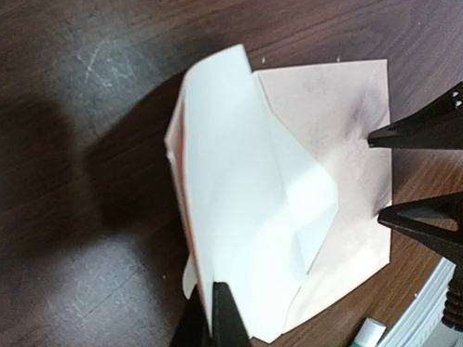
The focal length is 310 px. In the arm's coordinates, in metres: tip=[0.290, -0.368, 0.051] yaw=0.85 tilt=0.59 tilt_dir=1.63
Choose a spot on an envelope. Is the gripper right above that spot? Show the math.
Envelope: pixel (284, 188)
Spot straight below the gripper: (168, 248)
Gap right in the picture ≈ 0.062 m
Gap up in the picture ≈ 0.024 m
Picture right, in the arm's axes = (cos(yaw), sin(yaw)) = (cos(0.85), sin(0.85)) = (0.660, 0.751)
Picture up, in the arm's axes = (-sin(yaw), cos(yaw)) = (-0.751, 0.660)
Move = gap right × picture right + gap up × picture up = 0.062 × (0.660, 0.751) + 0.024 × (-0.751, 0.660) = (0.023, 0.062) m
New position = tip + move = (0.290, -0.368) + (0.023, 0.062) = (0.313, -0.306) m
Distance to move = √(0.023² + 0.062²) = 0.066 m
Lined up (within 0.02 m)? 0.066 ≥ 0.02, so no
